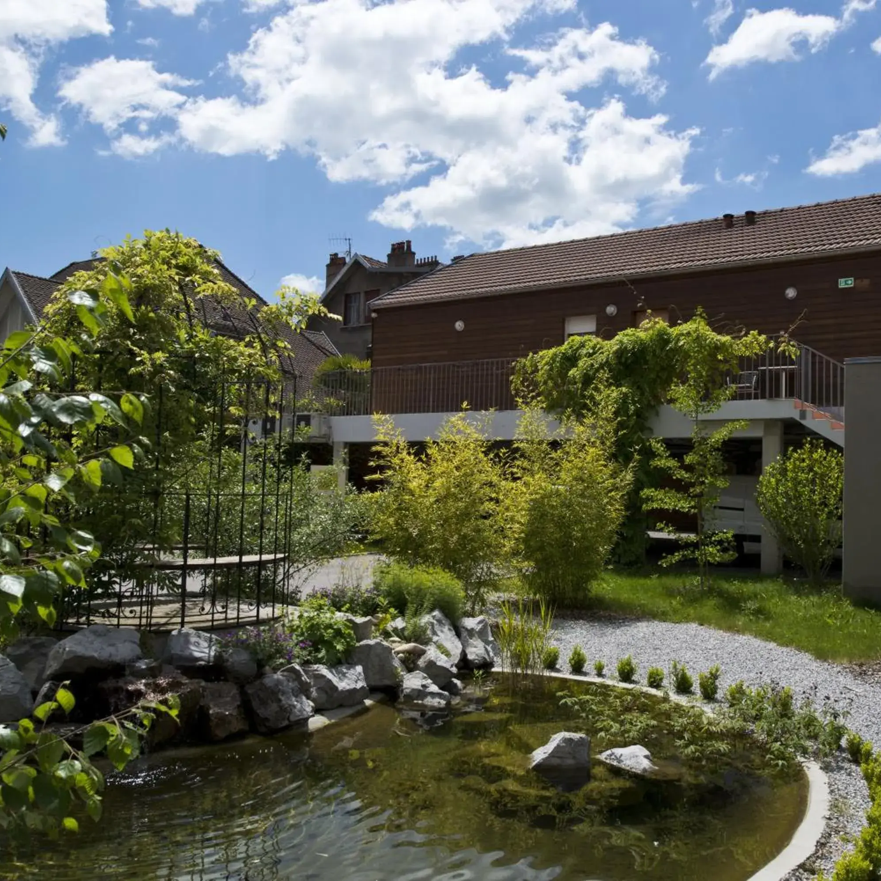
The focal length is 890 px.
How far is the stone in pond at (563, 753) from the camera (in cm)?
558.6
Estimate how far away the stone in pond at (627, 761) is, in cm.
567.6
